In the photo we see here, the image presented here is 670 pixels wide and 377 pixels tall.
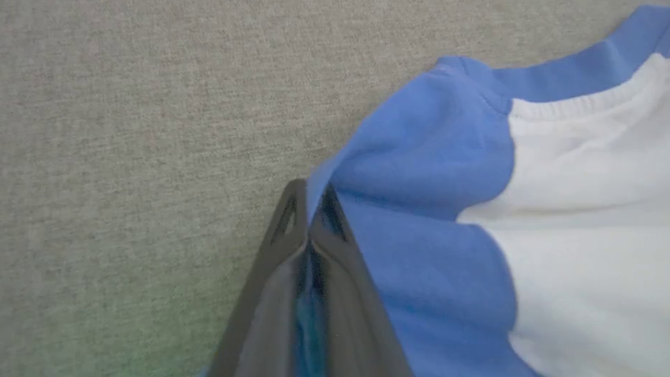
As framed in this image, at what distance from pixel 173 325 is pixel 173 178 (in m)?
0.043

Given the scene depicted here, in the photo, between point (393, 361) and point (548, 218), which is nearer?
point (393, 361)

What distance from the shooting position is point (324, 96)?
12.7 cm

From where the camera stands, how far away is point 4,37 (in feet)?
0.362

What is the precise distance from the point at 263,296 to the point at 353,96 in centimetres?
8.6

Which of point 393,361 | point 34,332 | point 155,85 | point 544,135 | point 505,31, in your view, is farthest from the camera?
point 505,31

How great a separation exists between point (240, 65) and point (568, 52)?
145 millimetres

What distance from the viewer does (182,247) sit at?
9.9 cm

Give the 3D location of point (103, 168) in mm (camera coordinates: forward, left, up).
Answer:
(101, 72, 6)

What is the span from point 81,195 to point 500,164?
0.441ft

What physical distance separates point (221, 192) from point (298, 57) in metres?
0.061

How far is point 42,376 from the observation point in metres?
0.082

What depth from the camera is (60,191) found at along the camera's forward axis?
96 millimetres

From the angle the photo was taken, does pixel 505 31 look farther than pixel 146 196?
Yes

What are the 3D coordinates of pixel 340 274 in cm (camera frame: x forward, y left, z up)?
(7.4, -0.1, -1.8)

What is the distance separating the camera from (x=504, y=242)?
4.51 inches

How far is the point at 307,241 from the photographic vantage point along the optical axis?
0.082m

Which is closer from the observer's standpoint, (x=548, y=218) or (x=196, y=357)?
(x=196, y=357)

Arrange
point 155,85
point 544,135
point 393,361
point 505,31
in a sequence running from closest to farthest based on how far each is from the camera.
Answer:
point 393,361 < point 155,85 < point 544,135 < point 505,31

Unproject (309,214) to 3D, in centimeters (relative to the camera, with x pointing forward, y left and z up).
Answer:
(8.8, 0.7, -0.6)

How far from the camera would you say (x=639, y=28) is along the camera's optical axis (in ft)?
0.579

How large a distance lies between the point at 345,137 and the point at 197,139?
0.164 ft

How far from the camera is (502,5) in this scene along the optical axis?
0.167 metres
